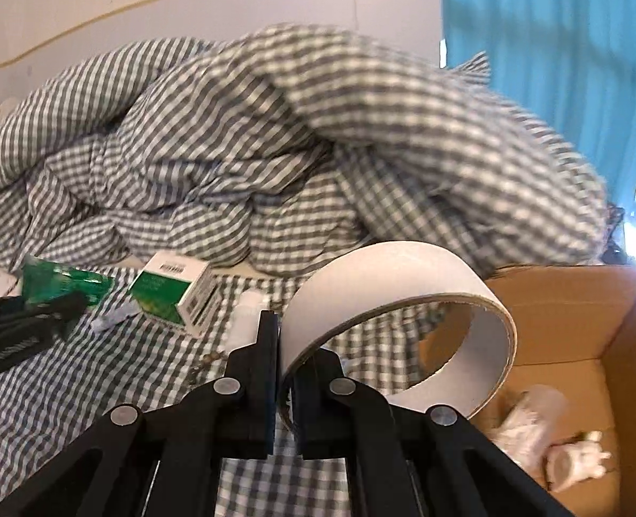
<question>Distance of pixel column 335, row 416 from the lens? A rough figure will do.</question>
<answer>75 millimeters</answer>
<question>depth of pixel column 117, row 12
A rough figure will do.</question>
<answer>888 millimeters</answer>
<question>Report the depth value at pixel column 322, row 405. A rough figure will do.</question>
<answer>79 millimeters</answer>
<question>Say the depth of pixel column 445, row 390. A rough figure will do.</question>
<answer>146 millimeters</answer>
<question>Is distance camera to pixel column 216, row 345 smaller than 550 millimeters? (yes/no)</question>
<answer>yes</answer>
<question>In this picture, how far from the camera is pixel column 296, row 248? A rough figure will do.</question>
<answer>472 millimeters</answer>
